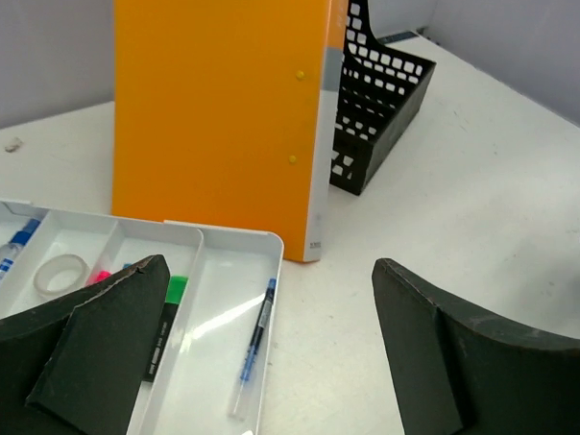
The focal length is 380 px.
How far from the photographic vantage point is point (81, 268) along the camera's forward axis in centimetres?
39.6

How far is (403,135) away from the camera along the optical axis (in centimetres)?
60.8

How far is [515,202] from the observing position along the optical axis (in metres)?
0.525

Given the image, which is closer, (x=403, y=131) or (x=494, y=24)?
(x=403, y=131)

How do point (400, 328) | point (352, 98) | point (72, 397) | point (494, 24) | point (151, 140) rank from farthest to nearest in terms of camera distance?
point (494, 24) > point (352, 98) > point (151, 140) > point (400, 328) > point (72, 397)

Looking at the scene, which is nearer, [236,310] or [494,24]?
[236,310]

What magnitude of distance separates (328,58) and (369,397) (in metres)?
0.330

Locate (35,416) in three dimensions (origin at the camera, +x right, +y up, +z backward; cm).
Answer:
(-5.0, -3.9, -7.2)

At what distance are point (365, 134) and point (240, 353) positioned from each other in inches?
15.08

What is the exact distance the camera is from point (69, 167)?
51.5 cm

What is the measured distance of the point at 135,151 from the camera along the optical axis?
1.402ft

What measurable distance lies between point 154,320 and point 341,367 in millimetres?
269

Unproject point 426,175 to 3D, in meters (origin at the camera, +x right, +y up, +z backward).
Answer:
(0.198, 0.061, -0.550)

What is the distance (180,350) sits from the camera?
0.360 meters

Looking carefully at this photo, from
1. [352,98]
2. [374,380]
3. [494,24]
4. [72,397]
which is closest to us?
[72,397]

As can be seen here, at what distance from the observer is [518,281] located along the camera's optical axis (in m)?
0.439

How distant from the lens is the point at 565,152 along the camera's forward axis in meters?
0.605

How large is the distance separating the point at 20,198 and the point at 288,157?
35.4 centimetres

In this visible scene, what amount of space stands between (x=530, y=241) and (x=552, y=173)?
158 mm

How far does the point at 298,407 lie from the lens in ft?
1.102

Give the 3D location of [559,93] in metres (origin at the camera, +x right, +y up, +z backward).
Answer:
(0.508, 0.233, -0.718)

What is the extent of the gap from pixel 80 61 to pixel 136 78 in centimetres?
23.4
